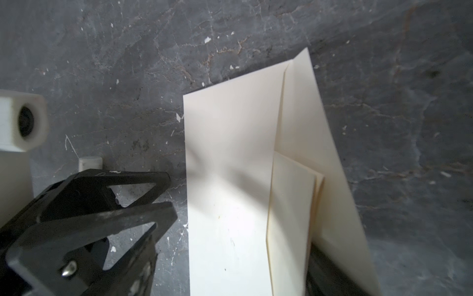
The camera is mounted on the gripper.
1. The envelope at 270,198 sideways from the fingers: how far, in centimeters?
right 3.8 centimeters
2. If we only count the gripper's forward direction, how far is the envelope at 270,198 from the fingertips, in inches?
1.7 inches
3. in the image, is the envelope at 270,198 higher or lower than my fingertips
higher
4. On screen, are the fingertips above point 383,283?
yes
